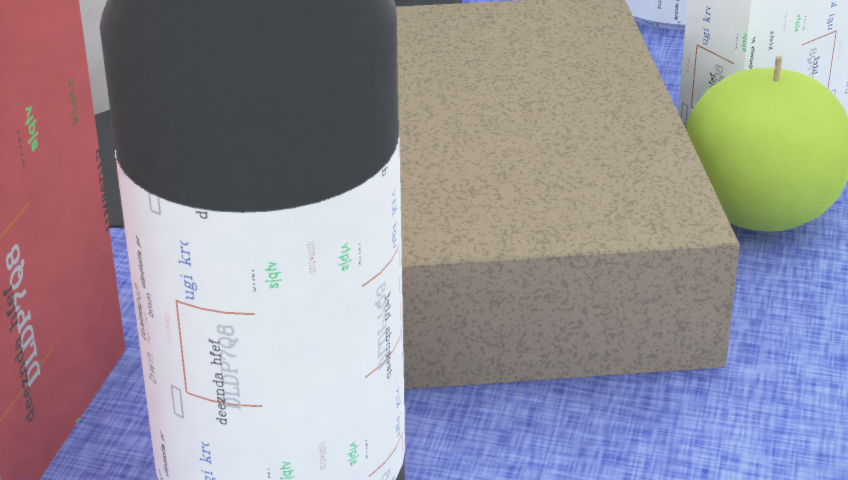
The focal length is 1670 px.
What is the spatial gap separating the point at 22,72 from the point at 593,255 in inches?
7.82

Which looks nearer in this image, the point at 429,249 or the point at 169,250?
the point at 169,250

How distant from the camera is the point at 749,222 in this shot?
2.168 ft

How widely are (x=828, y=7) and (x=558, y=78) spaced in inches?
5.04

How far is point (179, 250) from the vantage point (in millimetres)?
428

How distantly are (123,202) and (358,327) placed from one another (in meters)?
0.071

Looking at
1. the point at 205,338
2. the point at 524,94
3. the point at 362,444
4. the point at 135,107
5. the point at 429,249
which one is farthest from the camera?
the point at 524,94

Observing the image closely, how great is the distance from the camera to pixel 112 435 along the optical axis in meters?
0.577

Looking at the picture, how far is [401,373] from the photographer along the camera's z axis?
486 millimetres

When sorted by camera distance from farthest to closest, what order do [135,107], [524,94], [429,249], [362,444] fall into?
1. [524,94]
2. [429,249]
3. [362,444]
4. [135,107]

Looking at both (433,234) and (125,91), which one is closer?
(125,91)

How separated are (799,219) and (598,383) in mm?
120

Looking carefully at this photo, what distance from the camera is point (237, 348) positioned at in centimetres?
44.1

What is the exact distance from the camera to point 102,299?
23.17 inches

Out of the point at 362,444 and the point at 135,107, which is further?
the point at 362,444

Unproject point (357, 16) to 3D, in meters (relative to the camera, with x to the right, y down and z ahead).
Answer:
(-0.016, -0.055, 0.408)

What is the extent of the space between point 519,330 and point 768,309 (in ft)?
0.364

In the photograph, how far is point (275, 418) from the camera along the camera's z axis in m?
0.454

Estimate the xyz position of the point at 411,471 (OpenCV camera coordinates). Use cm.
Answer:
(-0.4, 7.8, 56.0)

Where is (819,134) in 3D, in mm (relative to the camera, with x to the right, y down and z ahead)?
(153, -41, 643)

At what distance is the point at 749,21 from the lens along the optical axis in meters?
0.680

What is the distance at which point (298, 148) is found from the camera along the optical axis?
16.12 inches

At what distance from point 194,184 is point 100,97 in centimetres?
36.1
